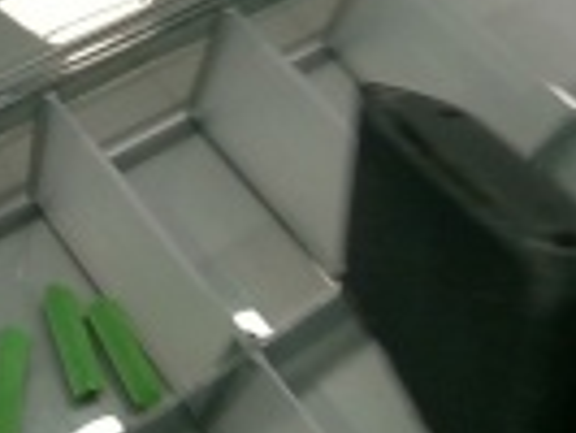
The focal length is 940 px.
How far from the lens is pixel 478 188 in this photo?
87 millimetres

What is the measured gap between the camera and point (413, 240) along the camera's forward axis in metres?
0.09

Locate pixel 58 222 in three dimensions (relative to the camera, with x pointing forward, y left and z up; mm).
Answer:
(208, 51, -2)

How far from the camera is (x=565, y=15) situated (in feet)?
0.87

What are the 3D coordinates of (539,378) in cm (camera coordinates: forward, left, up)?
(8.1, -1.8, -1.2)

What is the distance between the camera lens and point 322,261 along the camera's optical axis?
228mm

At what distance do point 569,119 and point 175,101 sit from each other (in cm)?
8.6

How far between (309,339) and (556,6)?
12.1 cm

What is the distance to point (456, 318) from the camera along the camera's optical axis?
3.49 inches

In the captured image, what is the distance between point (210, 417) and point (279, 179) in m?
0.06

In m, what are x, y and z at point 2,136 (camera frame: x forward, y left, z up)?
(0.188, 0.058, 0.016)

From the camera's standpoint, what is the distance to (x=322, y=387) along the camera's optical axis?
0.702ft

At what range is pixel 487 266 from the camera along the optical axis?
83 mm

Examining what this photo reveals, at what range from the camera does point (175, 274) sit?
0.18 meters

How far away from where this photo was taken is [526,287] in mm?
79
